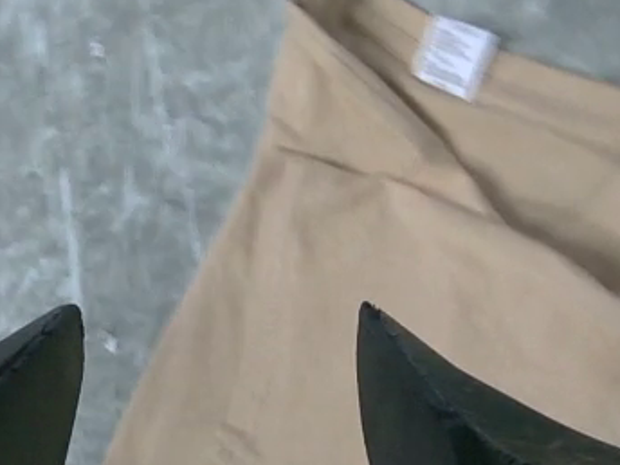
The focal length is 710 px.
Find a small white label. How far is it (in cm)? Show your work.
Position in the image: (453, 58)
Endpoints: (423, 41), (485, 70)
Size in the image = √((485 − 423)² + (70 − 41)²) = 68 px
Physical size ≈ 3.3 cm
Distance from the camera = focal length × physical size / size in the image = 710 × 3.3 / 68 = 34.5 cm
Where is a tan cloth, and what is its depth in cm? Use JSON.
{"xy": [541, 226], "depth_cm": 31.0}
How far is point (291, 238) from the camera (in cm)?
38.5
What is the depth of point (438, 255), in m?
0.337
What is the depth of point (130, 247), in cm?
45.5
